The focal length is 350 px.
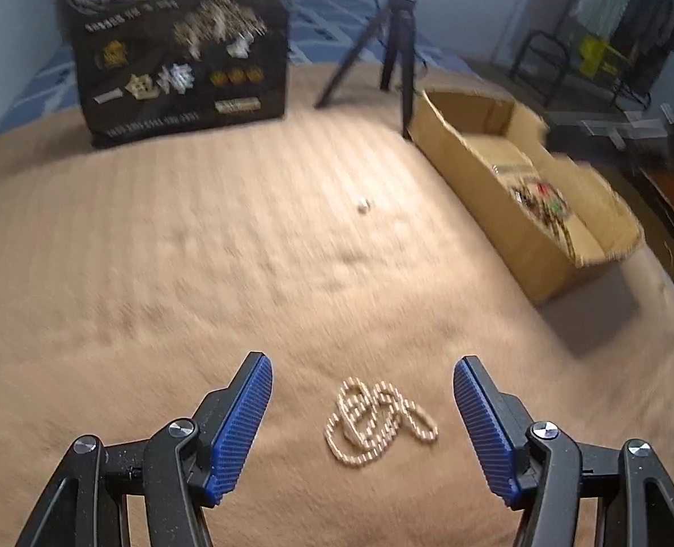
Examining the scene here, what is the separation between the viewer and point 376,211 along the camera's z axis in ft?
1.005

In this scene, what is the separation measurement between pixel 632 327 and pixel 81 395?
1.628ft

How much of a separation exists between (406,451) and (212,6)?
418mm

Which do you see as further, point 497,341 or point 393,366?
point 497,341

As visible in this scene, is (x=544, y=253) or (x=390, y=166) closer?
(x=544, y=253)

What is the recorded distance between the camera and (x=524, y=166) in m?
0.395

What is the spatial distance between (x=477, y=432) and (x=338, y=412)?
0.406ft

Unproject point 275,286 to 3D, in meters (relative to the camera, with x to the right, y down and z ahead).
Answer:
(-0.044, 0.009, 0.247)

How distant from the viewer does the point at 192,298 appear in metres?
0.231

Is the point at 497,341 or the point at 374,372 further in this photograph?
the point at 497,341

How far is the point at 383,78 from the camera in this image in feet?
1.488

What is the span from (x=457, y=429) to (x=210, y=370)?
16.3 centimetres

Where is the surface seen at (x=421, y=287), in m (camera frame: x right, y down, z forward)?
(0.065, 0.010, 0.264)

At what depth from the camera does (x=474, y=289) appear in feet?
0.885

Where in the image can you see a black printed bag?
[183, 72]

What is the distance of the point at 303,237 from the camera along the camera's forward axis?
0.276 metres

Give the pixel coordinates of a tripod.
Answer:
(395,47)

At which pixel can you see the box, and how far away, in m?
(495, 203), 0.278 m

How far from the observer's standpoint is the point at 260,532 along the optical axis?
0.152 m

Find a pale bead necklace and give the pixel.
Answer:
[377,419]

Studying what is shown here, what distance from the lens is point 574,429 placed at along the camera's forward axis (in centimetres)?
20.5
